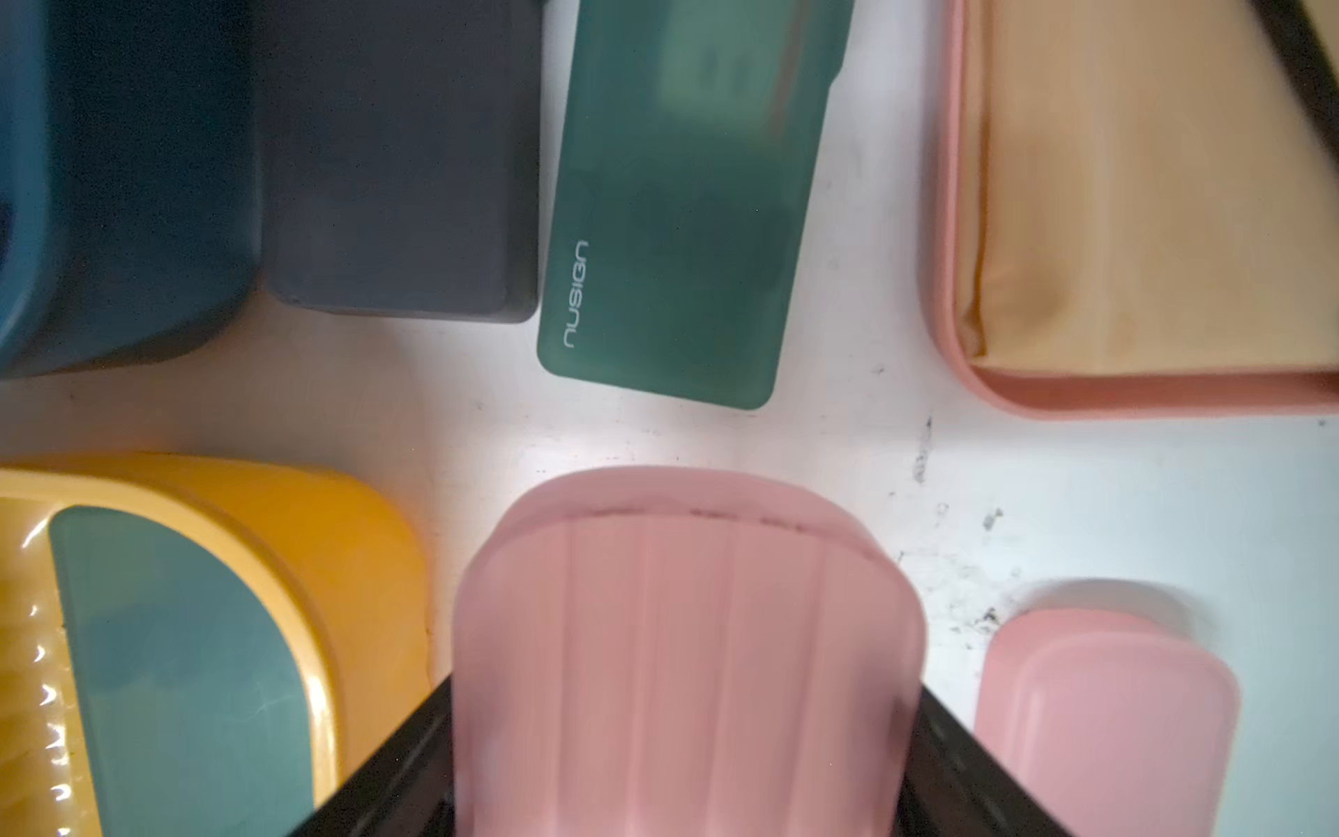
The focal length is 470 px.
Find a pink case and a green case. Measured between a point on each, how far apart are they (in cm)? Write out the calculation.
Pink case: pixel (1224, 393), depth ≈ 14.8 cm
Green case: pixel (699, 79), depth ≈ 12.6 cm
Gap across the image ≈ 18.5 cm
Depth gap = 14.8 − 12.6 = 2.2 cm
Total distance = √(gap across the image² + depth gap²) = √(18.5² + 2.2²) = 18.6 cm
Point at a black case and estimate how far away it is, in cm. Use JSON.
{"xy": [402, 85], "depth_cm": 12.5}
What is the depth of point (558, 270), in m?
0.13
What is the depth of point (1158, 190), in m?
0.14
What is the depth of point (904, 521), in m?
0.16
